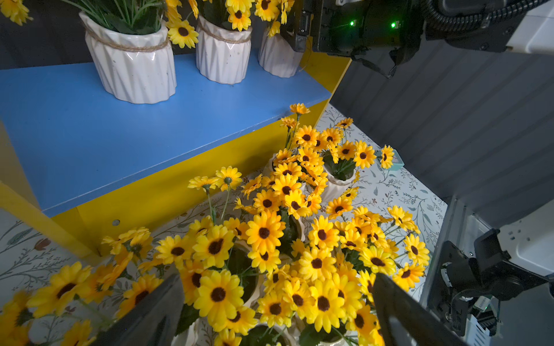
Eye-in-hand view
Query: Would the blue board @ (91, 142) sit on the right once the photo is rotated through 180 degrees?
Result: Yes
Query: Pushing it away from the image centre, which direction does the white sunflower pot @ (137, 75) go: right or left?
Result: Left
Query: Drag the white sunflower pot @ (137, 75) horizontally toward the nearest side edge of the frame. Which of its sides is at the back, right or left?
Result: Right
